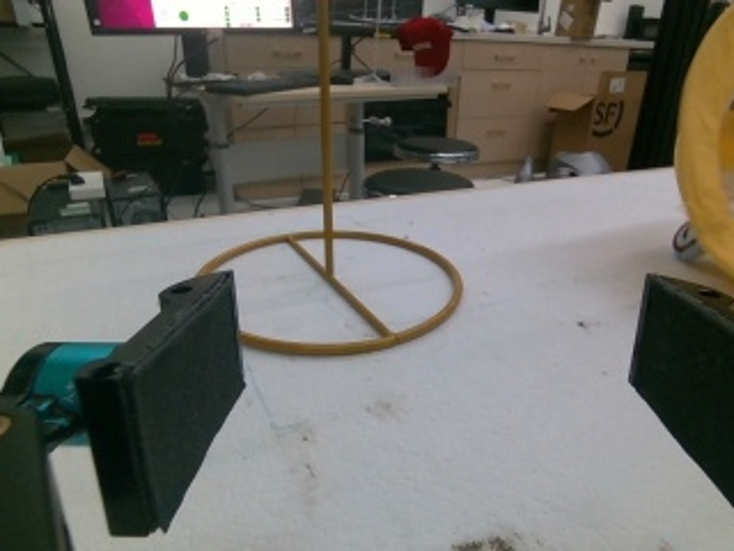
Input: How far away does pixel column 40, row 125 sit from the point where this was shot in m?
Output: 2.48
Input: How far away does pixel column 113, row 409 sit from the point where this was shot in m?
Output: 0.06
Input: How far away does pixel column 49, row 207 sit from the point where this was shot in m?
Output: 1.33
Input: How far away does pixel column 113, row 184 sit from the point where this was shot in m?
Output: 1.61
Input: How far away does pixel column 475, row 63 sit from the point where this was shot in m?
Output: 2.85
